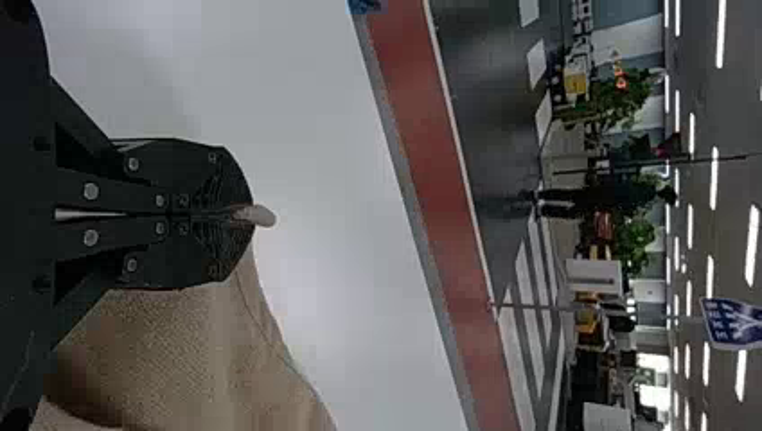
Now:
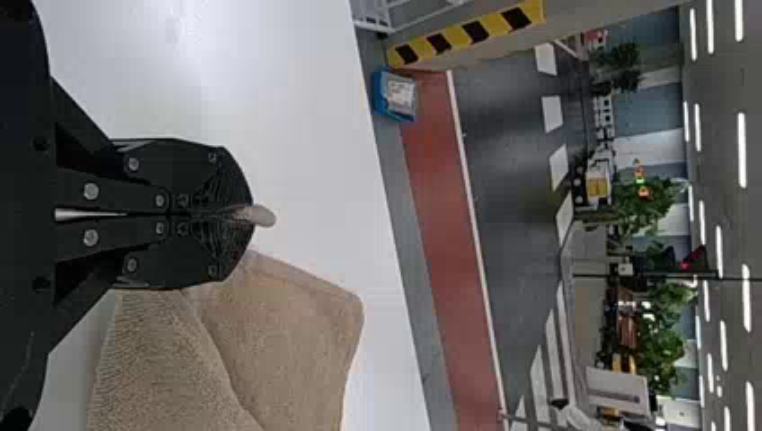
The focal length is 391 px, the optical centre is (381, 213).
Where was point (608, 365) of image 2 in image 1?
[586, 255]
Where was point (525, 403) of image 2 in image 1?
[511, 291]
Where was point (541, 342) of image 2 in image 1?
[524, 238]
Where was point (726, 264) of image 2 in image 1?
[698, 147]
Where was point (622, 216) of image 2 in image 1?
[600, 111]
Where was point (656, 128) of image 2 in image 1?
[635, 16]
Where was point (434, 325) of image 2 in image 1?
[421, 225]
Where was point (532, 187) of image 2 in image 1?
[510, 88]
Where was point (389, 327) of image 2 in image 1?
[371, 161]
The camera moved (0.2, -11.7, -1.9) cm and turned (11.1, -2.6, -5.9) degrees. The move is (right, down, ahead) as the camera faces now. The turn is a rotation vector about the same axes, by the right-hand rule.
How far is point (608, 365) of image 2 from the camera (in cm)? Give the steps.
Same point in image 1: (586, 255)
Lens distortion: small
Corrected for the turn = (586, 255) rotated by (-11.1, 2.6, 5.9) degrees = (610, 360)
Parallax in y = 360 − 365 = -5 px, too small to triangulate
Depth by eye ≈ 812.5 cm
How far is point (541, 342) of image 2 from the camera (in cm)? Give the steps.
Same point in image 1: (524, 238)
Lens distortion: small
Corrected for the turn = (524, 238) rotated by (-11.1, 2.6, 5.9) degrees = (543, 334)
Parallax in y = 334 − 342 = -8 px, too small to triangulate
Depth by eye ≈ 468.1 cm
